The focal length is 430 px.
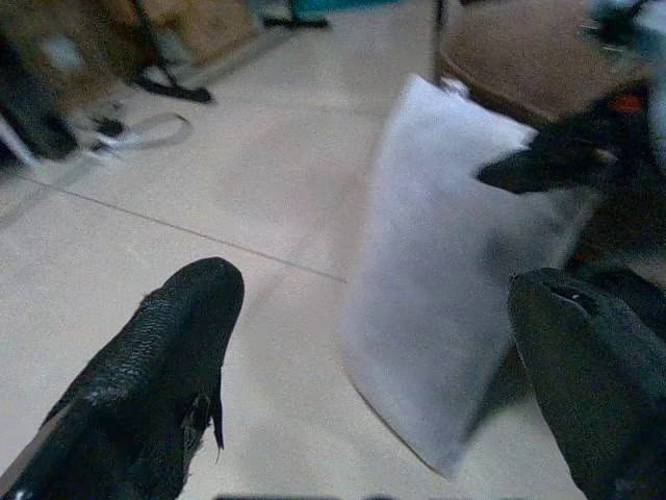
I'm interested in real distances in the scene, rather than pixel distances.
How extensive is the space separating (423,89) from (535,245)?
0.701 feet

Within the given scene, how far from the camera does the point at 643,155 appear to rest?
246 mm

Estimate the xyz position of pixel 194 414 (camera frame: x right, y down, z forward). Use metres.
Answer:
(-0.025, 0.029, 0.074)

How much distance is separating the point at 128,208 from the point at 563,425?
1082mm

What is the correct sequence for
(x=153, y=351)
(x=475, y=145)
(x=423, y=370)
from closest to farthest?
1. (x=153, y=351)
2. (x=475, y=145)
3. (x=423, y=370)

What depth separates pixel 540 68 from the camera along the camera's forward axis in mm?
399

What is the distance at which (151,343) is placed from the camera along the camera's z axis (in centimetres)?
6.4

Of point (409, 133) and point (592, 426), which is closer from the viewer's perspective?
point (592, 426)

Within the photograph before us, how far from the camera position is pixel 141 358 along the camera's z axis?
0.062m

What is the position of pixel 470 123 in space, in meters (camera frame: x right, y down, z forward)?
(0.122, -0.117, 0.392)

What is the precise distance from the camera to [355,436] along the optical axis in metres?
0.571

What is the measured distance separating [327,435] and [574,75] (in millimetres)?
508

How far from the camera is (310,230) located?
2.833ft

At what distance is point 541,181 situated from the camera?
28.1cm

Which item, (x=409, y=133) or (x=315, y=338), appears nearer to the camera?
(x=409, y=133)

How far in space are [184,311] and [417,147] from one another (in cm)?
39.1

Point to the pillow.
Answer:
(447,270)

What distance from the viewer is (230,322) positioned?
0.321 ft
